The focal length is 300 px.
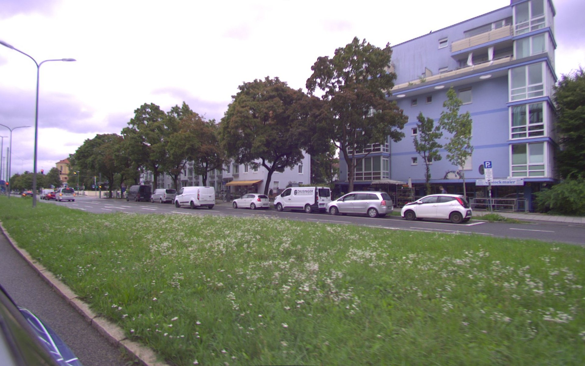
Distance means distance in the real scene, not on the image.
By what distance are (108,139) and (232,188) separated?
3463 cm

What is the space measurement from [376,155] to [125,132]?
39.0m

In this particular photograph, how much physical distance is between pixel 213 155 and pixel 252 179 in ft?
31.2

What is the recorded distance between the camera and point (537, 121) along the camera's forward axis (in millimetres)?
26135

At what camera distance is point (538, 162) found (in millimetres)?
21331

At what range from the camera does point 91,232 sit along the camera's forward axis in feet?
29.6

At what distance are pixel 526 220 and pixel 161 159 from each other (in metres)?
46.3

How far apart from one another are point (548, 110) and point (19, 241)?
29.7m

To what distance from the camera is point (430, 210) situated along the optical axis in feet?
52.8

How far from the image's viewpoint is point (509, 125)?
931 inches

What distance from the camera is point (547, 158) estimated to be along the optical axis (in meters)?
21.0

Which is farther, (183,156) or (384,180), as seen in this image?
(183,156)

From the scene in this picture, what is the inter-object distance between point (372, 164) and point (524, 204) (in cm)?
1251

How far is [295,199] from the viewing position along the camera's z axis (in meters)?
23.0

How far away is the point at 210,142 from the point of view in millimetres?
36476

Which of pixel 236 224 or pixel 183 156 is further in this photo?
pixel 183 156

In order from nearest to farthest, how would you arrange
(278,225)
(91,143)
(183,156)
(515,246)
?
(515,246) → (278,225) → (183,156) → (91,143)

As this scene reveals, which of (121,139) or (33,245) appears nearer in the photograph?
(33,245)

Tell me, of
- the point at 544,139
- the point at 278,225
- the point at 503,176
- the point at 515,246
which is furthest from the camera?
the point at 503,176

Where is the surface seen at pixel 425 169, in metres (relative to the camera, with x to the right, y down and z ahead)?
(12.77, -1.14, 28.32)

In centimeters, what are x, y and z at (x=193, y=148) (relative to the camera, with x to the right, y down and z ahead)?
(-1118, -381, 3594)

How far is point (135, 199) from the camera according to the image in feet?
156

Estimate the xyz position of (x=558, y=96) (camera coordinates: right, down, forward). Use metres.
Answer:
(19.06, -5.85, 21.44)
